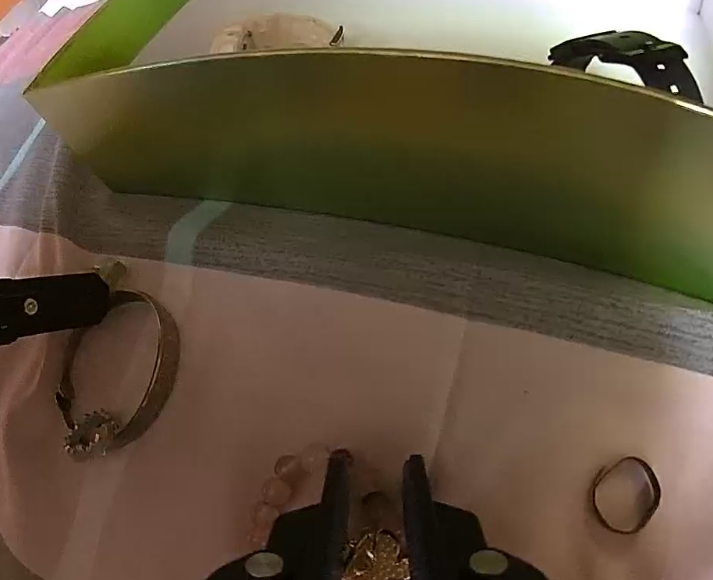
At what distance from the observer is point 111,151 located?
0.17 metres

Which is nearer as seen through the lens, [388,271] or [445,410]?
[445,410]

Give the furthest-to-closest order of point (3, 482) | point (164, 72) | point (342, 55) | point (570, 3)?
1. point (570, 3)
2. point (3, 482)
3. point (164, 72)
4. point (342, 55)

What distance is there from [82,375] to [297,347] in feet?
0.30

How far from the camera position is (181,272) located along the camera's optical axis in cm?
17.3

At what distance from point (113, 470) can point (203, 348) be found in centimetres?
5.4

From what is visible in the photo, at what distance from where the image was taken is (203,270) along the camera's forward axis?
171mm

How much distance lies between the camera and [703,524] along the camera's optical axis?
3.77 inches

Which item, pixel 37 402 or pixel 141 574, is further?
pixel 37 402

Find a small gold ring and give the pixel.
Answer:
(621, 493)

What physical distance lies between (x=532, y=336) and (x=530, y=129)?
0.06 meters

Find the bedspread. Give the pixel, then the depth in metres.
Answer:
[540, 389], 0.126 metres

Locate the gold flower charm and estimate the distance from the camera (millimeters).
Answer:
(376, 568), 107 millimeters

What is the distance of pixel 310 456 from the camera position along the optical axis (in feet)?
0.43

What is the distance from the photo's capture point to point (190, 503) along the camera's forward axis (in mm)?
131

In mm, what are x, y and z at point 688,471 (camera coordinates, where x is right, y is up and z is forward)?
(93, -48, 104)

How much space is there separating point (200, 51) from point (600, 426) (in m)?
0.26

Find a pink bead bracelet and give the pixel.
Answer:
(283,472)

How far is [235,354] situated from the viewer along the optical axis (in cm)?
15.2

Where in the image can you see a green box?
[423, 153]

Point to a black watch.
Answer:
(626, 58)

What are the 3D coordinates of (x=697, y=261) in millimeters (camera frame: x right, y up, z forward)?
(97, 11, 113)

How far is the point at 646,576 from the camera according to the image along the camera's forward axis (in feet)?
0.31
